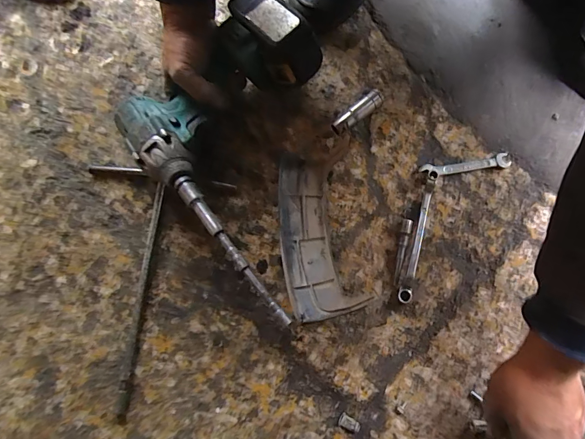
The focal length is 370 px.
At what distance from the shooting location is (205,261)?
46.6cm

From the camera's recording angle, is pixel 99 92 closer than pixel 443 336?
No

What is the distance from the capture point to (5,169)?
1.707 feet

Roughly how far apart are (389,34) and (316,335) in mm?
417

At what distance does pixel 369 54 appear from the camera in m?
0.495

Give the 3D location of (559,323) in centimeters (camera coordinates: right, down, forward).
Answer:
(20.3, 7.9, 25.7)

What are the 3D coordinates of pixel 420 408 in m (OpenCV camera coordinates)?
(0.148, 0.218, 0.409)

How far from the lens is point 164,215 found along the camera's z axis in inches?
19.01

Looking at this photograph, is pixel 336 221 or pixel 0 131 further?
pixel 0 131

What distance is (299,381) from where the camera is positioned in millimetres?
436

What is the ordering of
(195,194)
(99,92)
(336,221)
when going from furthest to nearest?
(99,92)
(336,221)
(195,194)

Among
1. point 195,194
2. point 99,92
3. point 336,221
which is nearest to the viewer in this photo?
point 195,194

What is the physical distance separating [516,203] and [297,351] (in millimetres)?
331

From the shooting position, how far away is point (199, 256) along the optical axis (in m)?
0.469

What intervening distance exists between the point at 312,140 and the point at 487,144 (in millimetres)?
229

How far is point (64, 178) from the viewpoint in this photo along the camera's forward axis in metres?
0.509

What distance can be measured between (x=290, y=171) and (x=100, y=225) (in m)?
0.249

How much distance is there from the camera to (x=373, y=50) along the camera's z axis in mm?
495

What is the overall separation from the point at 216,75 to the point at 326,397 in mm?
408

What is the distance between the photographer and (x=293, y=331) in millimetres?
441

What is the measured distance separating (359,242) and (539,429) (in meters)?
0.254

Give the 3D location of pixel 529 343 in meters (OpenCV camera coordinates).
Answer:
(0.210, 0.109, 0.302)
